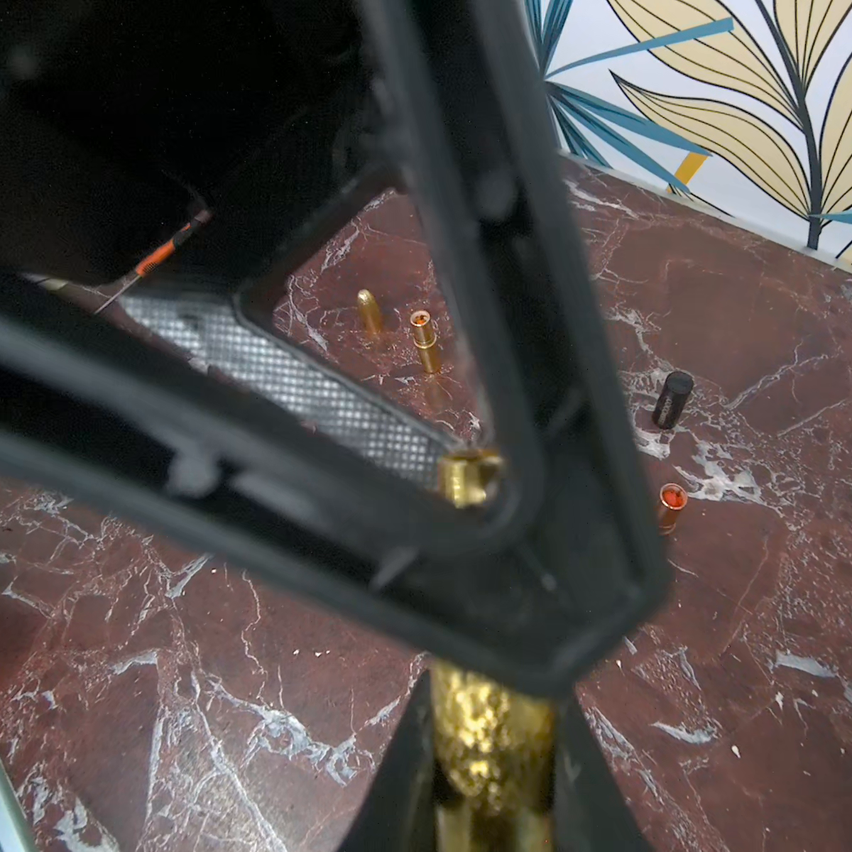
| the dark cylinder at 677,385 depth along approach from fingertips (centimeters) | 26.8 |
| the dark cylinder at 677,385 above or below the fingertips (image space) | above |
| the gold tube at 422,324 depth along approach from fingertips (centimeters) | 32.4 |
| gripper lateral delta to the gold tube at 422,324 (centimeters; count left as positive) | +5.8 |
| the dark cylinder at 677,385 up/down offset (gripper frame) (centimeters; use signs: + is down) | +5.0 |
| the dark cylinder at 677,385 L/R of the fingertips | right |
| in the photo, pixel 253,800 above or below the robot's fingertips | below |
